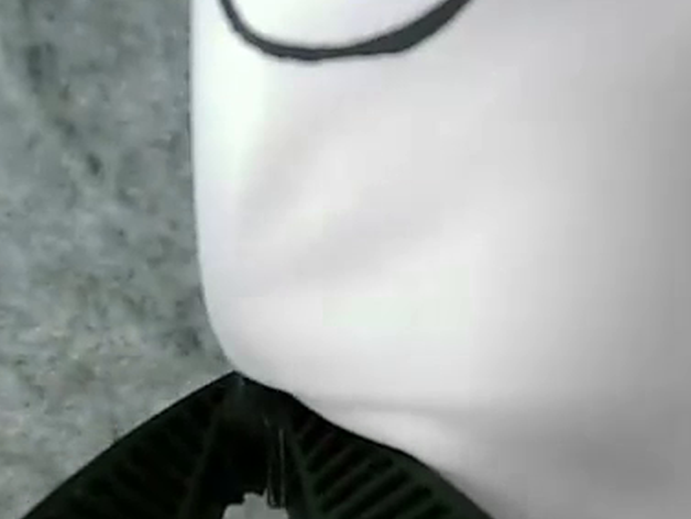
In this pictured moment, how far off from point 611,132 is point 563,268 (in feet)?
0.06

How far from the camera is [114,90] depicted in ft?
0.35

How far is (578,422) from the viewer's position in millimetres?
118

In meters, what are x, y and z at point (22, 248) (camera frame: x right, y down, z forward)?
(-0.045, -0.002, 0.115)

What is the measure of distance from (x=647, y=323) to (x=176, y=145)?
0.07 metres

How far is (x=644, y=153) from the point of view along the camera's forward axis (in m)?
0.11

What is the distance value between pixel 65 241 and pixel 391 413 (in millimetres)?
51

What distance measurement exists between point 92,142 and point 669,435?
0.09 metres

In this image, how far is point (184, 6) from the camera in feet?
0.33

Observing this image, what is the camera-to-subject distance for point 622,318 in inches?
4.55

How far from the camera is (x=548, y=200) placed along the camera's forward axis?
0.11 meters

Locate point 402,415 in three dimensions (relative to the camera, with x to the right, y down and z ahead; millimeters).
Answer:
(8, 22, 116)

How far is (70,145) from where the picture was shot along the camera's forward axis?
109 mm

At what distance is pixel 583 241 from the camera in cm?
11.3

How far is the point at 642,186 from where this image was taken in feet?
0.36

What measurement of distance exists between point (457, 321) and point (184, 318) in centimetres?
3.9

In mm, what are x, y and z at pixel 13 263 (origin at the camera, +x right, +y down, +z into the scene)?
(-47, 1, 115)

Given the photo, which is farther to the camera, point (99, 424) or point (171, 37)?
point (99, 424)

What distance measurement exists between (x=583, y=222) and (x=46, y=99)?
0.236ft
